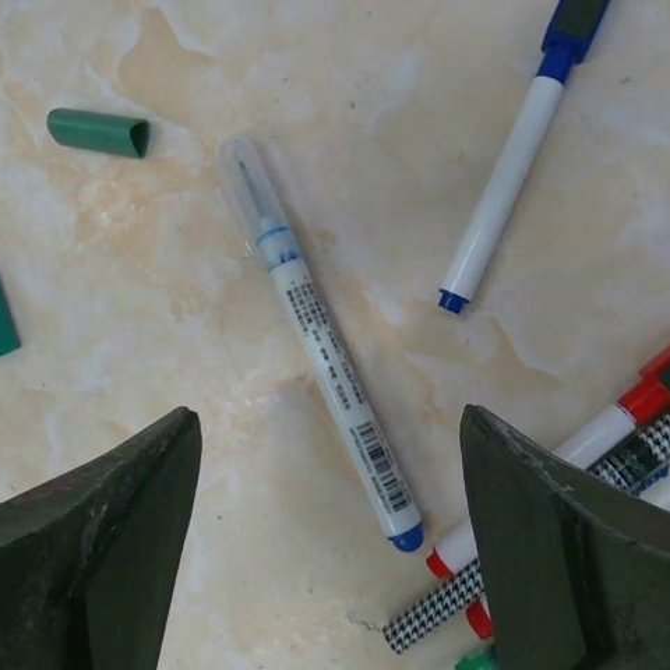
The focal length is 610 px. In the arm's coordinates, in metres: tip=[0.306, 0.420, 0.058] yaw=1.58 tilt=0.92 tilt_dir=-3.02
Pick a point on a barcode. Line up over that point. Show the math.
Barcode: pixel (369, 436)
Where the gripper would land: (346, 413)
Gap right in the image ≈ 0.007 m
Gap up in the image ≈ -0.006 m
Image right, in the arm's axes = (cos(yaw), sin(yaw)) = (cos(1.58), sin(1.58)) = (-0.009, 1.000)
Image up, in the arm's axes = (-sin(yaw), cos(yaw)) = (-1.000, -0.009)
Move = gap right × image right + gap up × image up = 0.007 × (-0.009, 1.000) + (-0.006) × (-1.000, -0.009) = (0.006, 0.007) m
Goal = tip + move = (0.306, 0.420) + (0.006, 0.007) = (0.312, 0.427) m
Distance to move = √(0.006² + 0.007²) = 0.009 m
Lined up already (within 0.02 m)? 0.009 < 0.02, so yes
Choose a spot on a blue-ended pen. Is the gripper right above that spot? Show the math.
Blue-ended pen: pixel (557, 52)
Where the gripper would land: (346, 413)
Gap right in the image ≈ 0.061 m
Gap up in the image ≈ 0.102 m
Image right, in the arm's axes = (cos(yaw), sin(yaw)) = (cos(1.58), sin(1.58)) = (-0.009, 1.000)
Image up, in the arm's axes = (-sin(yaw), cos(yaw)) = (-1.000, -0.009)
Move = gap right × image right + gap up × image up = 0.061 × (-0.009, 1.000) + 0.102 × (-1.000, -0.009) = (-0.103, 0.060) m
Goal = tip + move = (0.306, 0.420) + (-0.103, 0.060) = (0.203, 0.480) m
Distance to move = √((-0.103)² + 0.060²) = 0.119 m
Lined up (within 0.02 m)? 0.119 ≥ 0.02, so no
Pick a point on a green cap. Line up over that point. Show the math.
Green cap: pixel (88, 131)
Where the gripper would land: (346, 413)
Gap right in the image ≈ -0.083 m
Gap up in the image ≈ 0.088 m
Image right, in the arm's axes = (cos(yaw), sin(yaw)) = (cos(1.58), sin(1.58)) = (-0.009, 1.000)
Image up, in the arm's axes = (-sin(yaw), cos(yaw)) = (-1.000, -0.009)
Move = gap right × image right + gap up × image up = -0.083 × (-0.009, 1.000) + 0.088 × (-1.000, -0.009) = (-0.087, -0.084) m
Goal = tip + move = (0.306, 0.420) + (-0.087, -0.084) = (0.219, 0.336) m
Distance to move = √((-0.087)² + (-0.084)²) = 0.121 m
Lined up already (within 0.02 m)? 0.121 ≥ 0.02, so no
